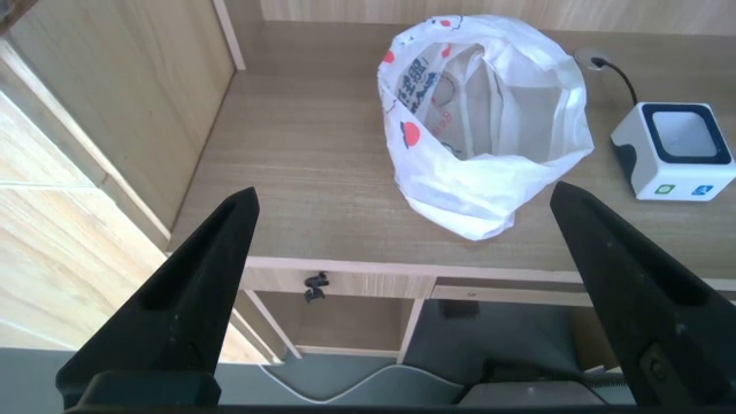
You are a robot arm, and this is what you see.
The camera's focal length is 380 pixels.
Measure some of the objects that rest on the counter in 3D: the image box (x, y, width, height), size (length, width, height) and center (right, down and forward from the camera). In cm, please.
- white plastic bag: [377, 15, 216, 225], [30.9, 27.3, 10.3], [14.6, -12.7, 50.2] cm

